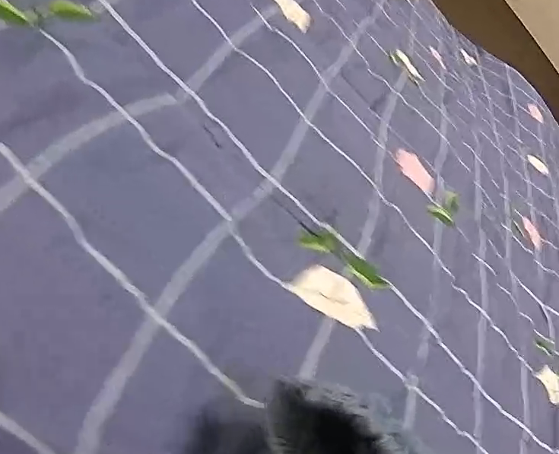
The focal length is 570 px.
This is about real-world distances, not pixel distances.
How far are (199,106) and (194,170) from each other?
0.158ft

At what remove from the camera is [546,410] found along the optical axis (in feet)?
1.37

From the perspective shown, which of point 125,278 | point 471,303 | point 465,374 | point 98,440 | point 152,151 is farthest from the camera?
point 471,303

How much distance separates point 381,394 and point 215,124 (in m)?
0.16

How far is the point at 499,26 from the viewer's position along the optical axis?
1.60m

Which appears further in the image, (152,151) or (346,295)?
(346,295)

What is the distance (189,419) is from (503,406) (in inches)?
10.66

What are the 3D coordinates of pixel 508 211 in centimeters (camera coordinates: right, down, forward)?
(27.0, -2.4, 64.1)

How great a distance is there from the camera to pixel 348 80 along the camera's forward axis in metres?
0.46

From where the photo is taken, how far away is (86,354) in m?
0.17

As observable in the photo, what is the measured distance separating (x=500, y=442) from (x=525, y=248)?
33.9 cm

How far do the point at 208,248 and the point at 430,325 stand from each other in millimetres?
172

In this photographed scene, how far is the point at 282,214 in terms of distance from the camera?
0.945 ft

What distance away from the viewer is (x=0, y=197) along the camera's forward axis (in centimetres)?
16.9

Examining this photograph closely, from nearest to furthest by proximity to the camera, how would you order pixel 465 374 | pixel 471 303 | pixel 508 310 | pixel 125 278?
pixel 125 278
pixel 465 374
pixel 471 303
pixel 508 310

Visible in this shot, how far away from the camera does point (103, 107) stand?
0.756 ft

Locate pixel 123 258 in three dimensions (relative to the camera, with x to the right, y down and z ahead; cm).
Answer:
(-5.5, 1.0, 19.7)

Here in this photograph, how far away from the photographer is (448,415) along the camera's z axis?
303mm

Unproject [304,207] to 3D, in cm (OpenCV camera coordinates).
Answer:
(1.3, -1.0, 30.8)

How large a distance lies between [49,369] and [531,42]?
1.77 m

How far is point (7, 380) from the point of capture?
14.2cm

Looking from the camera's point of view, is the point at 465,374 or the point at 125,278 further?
the point at 465,374

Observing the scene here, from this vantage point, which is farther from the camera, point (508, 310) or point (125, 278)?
point (508, 310)
